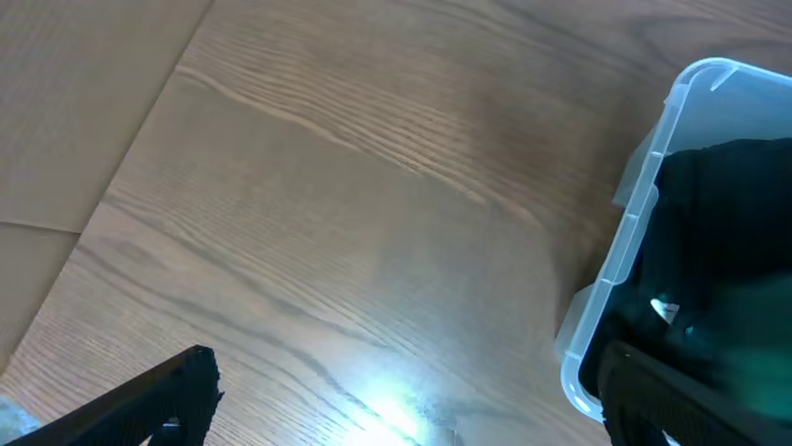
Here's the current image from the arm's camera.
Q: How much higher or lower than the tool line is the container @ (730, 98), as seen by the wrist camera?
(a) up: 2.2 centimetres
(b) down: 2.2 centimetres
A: a
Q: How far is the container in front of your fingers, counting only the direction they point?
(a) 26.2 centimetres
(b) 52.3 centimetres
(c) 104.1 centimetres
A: a
